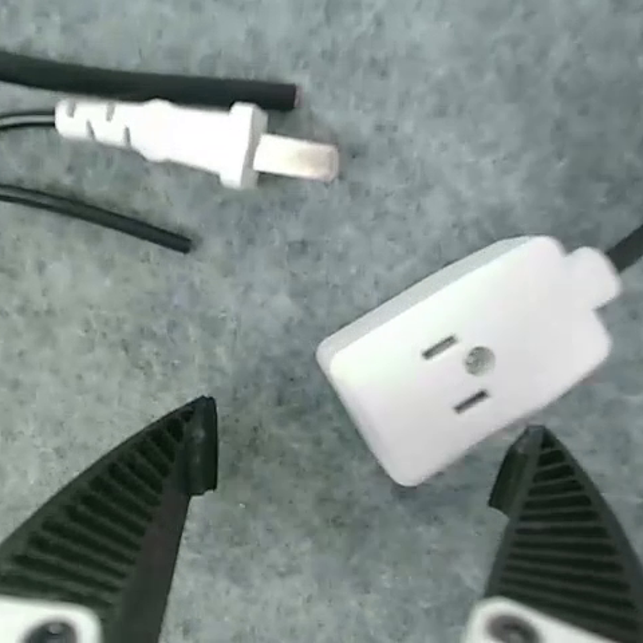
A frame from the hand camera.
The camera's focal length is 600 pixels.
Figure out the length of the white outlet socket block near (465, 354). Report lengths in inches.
2.3 in

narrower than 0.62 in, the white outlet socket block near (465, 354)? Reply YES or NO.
NO

